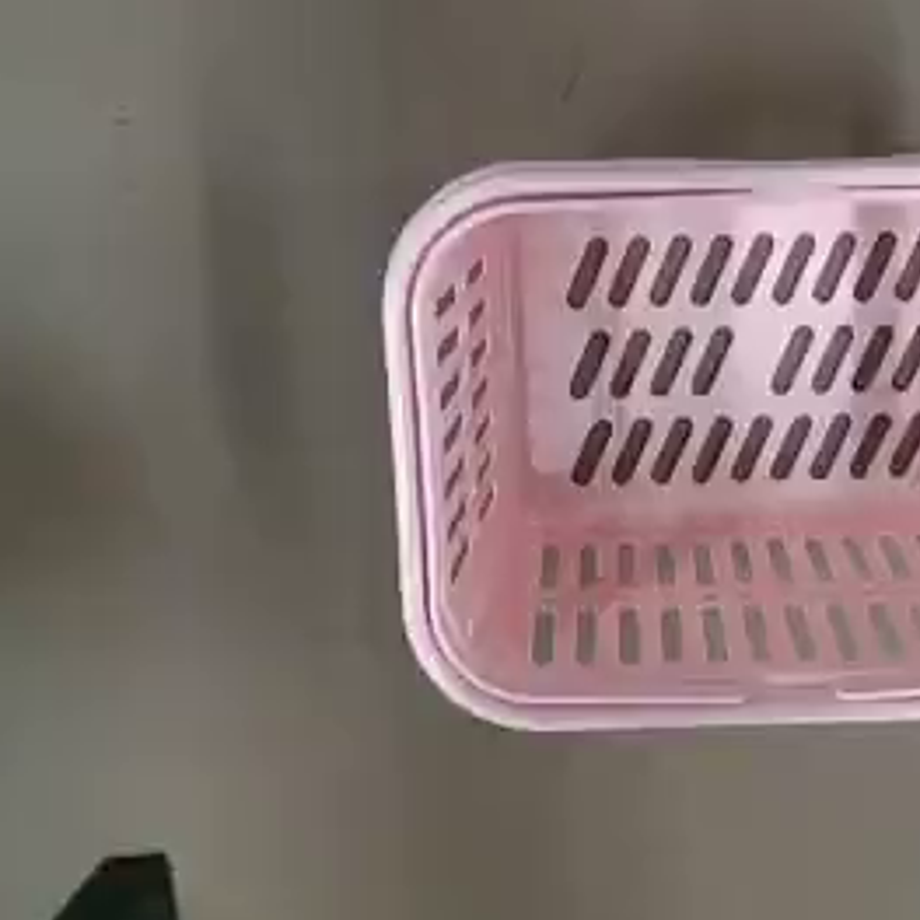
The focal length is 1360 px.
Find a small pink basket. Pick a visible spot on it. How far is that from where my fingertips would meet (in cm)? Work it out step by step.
Where the fingertips would meet: at (570, 862), depth: about 15.6 cm
Small pink basket: at (767, 442), depth: about 62.0 cm
Forward = object depth - fingertip depth = 62.0 - 15.6 = 46.4 cm
Right of the fingertips: about 6.5 cm
Down from the fingertips: about -3.0 cm
Straight-line distance = sqrt(forward^2 + right^2 + down^2) = sqrt(46.4^2 + 6.5^2 + (-3.0)^2) = 46.9 cm
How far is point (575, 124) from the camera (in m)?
0.584
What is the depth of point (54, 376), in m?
0.608
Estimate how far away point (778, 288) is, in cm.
60.4
